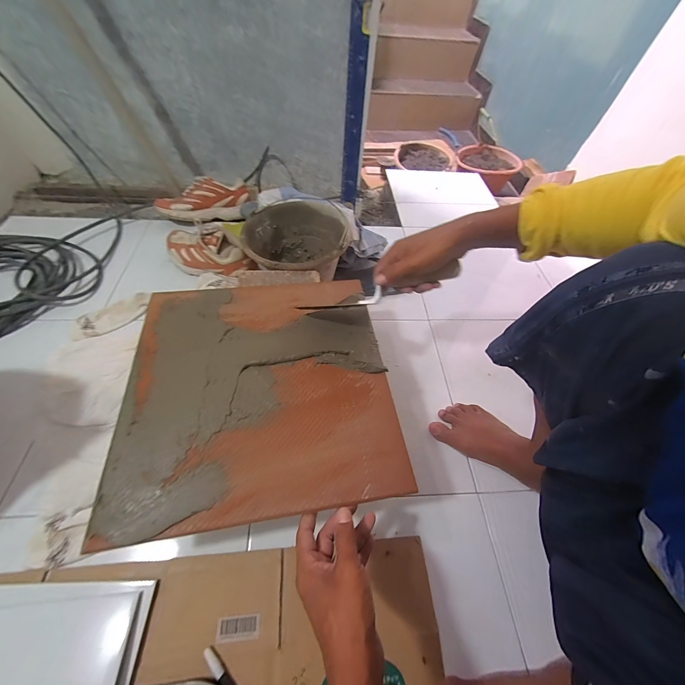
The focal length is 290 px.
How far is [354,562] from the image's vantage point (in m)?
0.30

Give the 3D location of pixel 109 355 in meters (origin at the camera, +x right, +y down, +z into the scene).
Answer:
(-0.507, 0.028, 0.630)

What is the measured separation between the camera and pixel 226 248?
29.11 inches

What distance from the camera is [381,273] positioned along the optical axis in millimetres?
462

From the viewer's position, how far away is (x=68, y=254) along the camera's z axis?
2.585 feet

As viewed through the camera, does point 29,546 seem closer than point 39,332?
Yes

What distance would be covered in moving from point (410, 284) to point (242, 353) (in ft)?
0.97

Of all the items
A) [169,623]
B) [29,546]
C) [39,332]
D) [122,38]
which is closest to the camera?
[169,623]

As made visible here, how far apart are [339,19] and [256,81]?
276 millimetres

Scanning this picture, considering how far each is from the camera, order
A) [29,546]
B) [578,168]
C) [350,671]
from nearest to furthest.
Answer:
[350,671] → [29,546] → [578,168]

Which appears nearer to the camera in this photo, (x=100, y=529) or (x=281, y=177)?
(x=100, y=529)

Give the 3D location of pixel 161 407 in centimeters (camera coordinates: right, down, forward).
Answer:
(-26.3, 9.4, 42.0)

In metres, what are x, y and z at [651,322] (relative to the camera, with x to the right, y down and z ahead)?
(0.215, -0.014, 0.202)

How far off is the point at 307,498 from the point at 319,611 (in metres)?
0.11

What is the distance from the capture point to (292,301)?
0.55 metres

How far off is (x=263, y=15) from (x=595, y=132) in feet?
3.85

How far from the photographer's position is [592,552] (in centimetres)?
27.3

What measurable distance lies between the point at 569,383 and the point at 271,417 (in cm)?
36.0

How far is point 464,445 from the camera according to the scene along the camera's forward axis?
0.55 meters

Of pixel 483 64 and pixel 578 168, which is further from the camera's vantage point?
pixel 483 64

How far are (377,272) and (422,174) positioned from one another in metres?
0.97

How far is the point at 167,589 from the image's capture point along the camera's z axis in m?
0.42

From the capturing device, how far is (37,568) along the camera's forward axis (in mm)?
423
